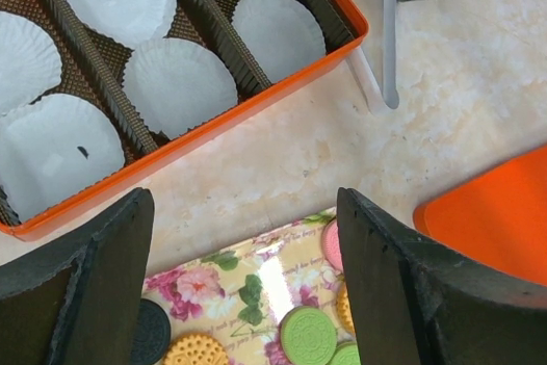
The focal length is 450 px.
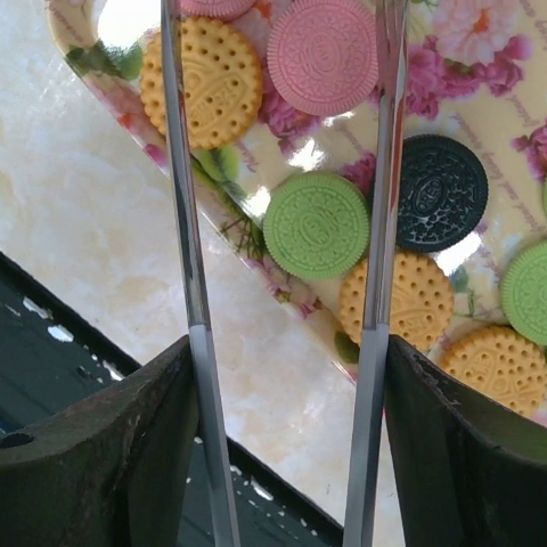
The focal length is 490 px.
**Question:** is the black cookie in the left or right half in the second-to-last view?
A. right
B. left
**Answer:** B

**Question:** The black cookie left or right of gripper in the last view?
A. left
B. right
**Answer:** B

